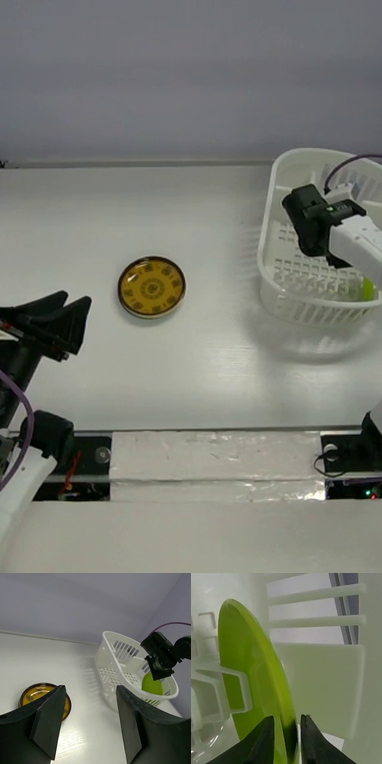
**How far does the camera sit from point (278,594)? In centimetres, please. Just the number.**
24.9

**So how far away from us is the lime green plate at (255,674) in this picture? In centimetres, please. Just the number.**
19.9

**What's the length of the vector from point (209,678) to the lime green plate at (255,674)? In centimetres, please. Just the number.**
4.4

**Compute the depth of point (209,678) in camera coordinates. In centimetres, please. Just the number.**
22.0

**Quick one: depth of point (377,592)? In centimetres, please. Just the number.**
18.2

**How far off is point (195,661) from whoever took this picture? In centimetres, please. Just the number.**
23.8

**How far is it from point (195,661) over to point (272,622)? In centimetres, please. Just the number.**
7.6

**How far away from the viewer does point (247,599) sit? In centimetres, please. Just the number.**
26.0

